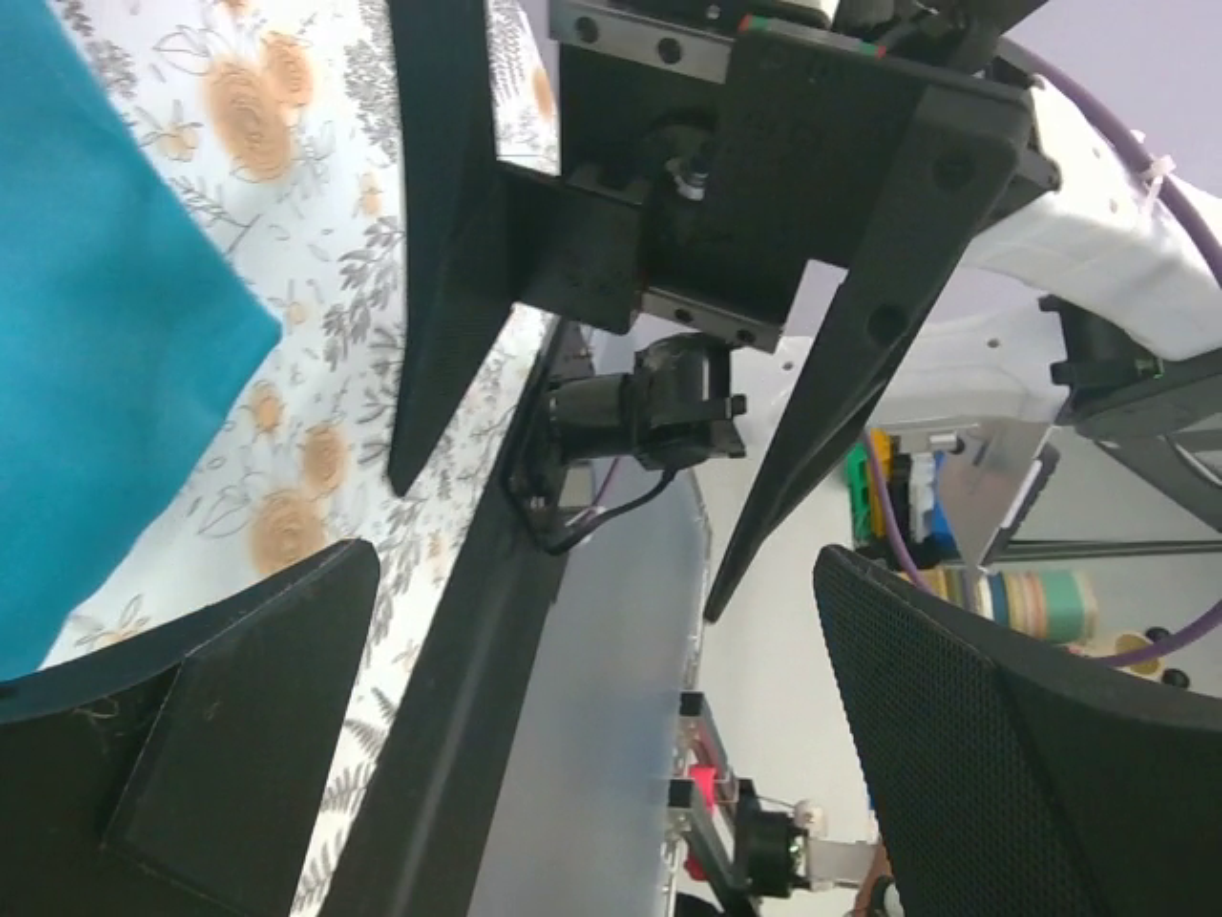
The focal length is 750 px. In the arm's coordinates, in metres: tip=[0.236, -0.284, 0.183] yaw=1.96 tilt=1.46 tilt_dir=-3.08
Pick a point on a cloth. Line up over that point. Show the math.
Cloth: pixel (134, 339)
Where the gripper would land: (57, 594)
Error right in the image ≈ 0.005 m
Error up in the image ≈ 0.079 m
Image right, in the arm's axes = (cos(yaw), sin(yaw)) = (cos(1.96), sin(1.96)) = (-0.379, 0.925)
Image up, in the arm's axes = (-sin(yaw), cos(yaw)) = (-0.925, -0.379)
Move = error right × image right + error up × image up = 0.005 × (-0.379, 0.925) + 0.079 × (-0.925, -0.379) = (-0.075, -0.025) m
Target = tip + move = (0.236, -0.284) + (-0.075, -0.025) = (0.161, -0.309) m
Distance to move = √((-0.075)² + (-0.025)²) = 0.079 m
Already lined up (within 0.02 m)? 0.079 ≥ 0.02, so no
